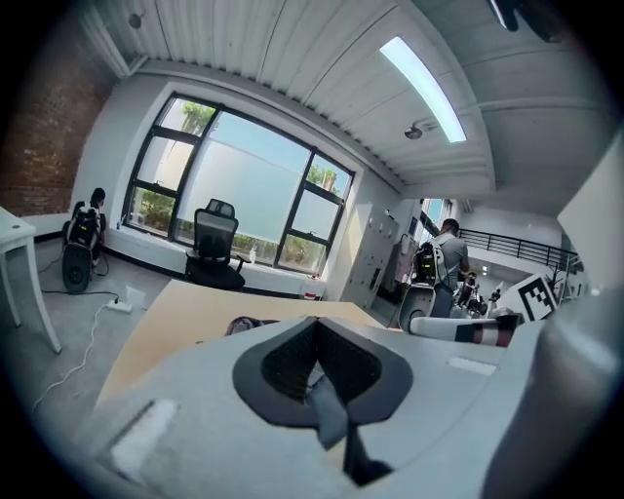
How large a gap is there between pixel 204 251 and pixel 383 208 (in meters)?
3.085

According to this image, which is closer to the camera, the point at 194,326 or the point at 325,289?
the point at 194,326

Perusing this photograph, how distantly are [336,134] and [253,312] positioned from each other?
2.542m

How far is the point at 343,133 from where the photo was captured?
6.601 feet

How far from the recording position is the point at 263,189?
2.120 meters

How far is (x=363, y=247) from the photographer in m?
2.145

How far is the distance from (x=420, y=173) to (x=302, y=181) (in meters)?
2.212

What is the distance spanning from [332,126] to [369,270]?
2.384 m

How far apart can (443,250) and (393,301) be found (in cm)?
220.3

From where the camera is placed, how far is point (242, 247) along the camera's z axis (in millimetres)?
2171

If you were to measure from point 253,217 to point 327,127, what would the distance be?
5.895 ft

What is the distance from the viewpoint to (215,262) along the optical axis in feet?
5.013

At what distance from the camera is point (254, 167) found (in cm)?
199.0

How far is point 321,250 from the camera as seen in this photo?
276.2 cm

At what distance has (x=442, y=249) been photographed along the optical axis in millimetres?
1064

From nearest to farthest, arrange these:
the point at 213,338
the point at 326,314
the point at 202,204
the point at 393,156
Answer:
the point at 213,338
the point at 326,314
the point at 202,204
the point at 393,156

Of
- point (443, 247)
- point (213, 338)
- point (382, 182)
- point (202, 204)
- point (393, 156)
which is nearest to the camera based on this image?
point (213, 338)

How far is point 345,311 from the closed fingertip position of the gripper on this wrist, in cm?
74.5

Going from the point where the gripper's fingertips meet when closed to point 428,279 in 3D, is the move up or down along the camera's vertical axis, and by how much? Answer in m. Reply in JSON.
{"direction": "down", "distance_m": 0.254}

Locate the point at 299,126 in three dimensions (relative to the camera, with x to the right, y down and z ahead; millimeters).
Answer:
(-206, -1765, 1815)

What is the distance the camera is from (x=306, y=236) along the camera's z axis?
8.360ft

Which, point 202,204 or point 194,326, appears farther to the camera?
point 202,204

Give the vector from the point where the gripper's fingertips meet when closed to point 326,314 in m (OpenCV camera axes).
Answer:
(0.052, 0.279, 0.559)

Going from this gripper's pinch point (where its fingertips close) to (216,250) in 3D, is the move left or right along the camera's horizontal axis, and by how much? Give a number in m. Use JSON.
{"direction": "left", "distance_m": 1.096}

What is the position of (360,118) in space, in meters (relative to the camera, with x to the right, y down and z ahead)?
(0.648, -1.780, 1.623)

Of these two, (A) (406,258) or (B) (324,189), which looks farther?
(A) (406,258)

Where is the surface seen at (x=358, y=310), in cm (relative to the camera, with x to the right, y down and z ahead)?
(27.0, 39.4, 83.0)
